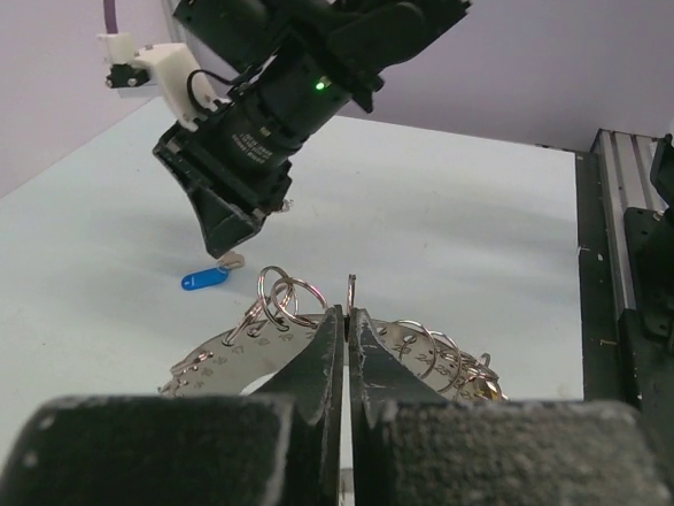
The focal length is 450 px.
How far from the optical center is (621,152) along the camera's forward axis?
63.3cm

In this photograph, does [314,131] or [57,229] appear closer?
[314,131]

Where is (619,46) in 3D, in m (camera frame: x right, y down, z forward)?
(0.389, -0.284, 0.604)

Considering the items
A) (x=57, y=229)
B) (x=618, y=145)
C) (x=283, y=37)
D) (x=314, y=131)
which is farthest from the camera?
(x=618, y=145)

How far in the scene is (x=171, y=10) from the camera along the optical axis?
0.780 meters

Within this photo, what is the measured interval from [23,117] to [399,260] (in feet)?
1.679

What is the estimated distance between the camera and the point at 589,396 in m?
0.365

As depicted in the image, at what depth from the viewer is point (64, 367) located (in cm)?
39.0

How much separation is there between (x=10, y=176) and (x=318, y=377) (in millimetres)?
658

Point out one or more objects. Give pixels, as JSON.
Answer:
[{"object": "springy keyring", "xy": [227, 353]}]

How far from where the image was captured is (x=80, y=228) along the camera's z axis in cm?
53.3

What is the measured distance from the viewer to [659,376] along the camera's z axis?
0.364 m

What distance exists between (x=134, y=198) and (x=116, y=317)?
199mm

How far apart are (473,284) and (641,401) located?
173mm

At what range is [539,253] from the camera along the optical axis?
1.597 feet

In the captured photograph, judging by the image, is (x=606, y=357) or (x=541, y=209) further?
(x=541, y=209)

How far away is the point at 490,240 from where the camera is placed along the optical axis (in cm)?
50.1

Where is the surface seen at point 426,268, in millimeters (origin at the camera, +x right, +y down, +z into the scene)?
(94, 16, 470)
